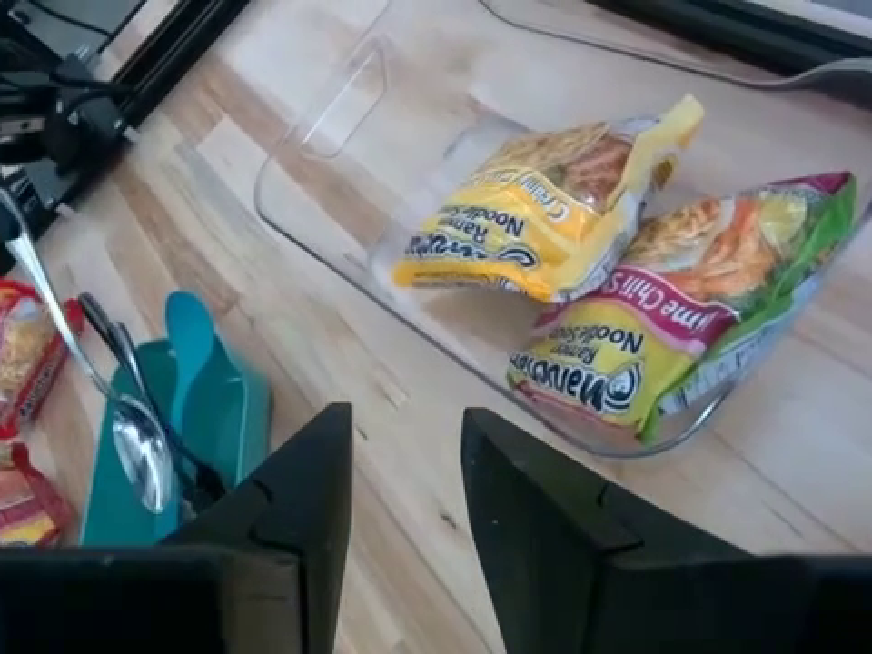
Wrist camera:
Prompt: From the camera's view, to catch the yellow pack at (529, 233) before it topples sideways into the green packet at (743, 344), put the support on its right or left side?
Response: Right.

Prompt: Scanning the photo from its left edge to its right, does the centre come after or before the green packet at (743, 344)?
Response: Before.

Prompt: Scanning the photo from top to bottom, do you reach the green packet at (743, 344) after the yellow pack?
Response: Yes.

